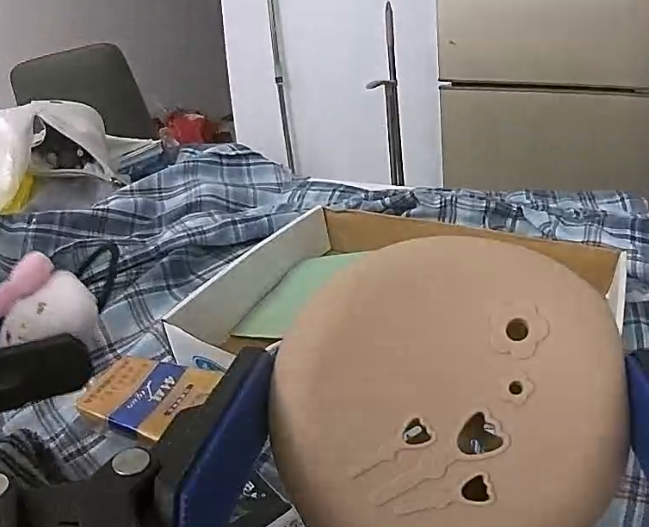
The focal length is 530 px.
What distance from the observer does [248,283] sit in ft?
1.204

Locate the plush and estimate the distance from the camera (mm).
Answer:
(45, 307), 150 mm

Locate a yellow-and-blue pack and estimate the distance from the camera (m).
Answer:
(144, 398), 0.273 m

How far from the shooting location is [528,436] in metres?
0.094

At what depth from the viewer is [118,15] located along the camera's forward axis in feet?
8.931

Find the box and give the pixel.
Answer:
[393,234]

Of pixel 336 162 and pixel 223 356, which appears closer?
pixel 223 356

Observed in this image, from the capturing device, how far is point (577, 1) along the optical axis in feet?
3.042

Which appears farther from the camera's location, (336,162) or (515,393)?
(336,162)

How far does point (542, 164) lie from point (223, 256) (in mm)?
922

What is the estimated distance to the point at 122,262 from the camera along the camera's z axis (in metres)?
0.429

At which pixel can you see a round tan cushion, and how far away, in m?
[449,415], 0.100 m

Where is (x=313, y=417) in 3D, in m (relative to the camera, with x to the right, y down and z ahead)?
(-0.003, 0.031, 0.106)

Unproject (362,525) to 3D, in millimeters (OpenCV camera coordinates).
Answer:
(5, 51, 95)

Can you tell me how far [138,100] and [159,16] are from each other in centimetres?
222.7

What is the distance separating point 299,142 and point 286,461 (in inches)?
75.41

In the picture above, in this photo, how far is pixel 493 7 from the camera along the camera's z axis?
1013 mm

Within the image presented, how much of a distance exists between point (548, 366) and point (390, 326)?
3.4 cm

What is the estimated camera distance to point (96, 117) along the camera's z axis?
658 millimetres

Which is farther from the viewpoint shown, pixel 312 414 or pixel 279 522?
pixel 279 522

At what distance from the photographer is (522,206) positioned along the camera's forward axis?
455 mm
